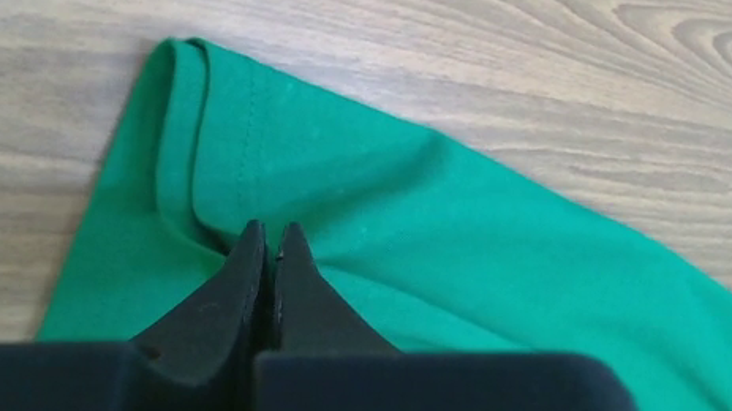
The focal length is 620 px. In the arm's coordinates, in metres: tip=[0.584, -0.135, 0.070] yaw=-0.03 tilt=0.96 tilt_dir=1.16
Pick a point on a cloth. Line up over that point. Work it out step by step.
Cloth: at (457, 255)
Spot straight below the gripper: (214, 211)
Offset right in the image ≈ 0.098 m
Offset up in the image ≈ -0.022 m
Image right, in the arm's axes = (cos(yaw), sin(yaw)) = (cos(-0.03), sin(-0.03)) = (1.000, -0.030)
Image up, in the arm's axes = (-sin(yaw), cos(yaw)) = (0.030, 1.000)
Move = offset right · image right + offset up · image up = 0.098 · (1.000, -0.030) + (-0.022) · (0.030, 1.000) = (0.097, -0.025) m
New position = tip + move = (0.584, -0.135) + (0.097, -0.025) = (0.681, -0.160) m
Length of the move = √(0.097² + (-0.025)²) = 0.100 m
Lined up before the move (within 0.02 m)? 0.100 ≥ 0.02, so no
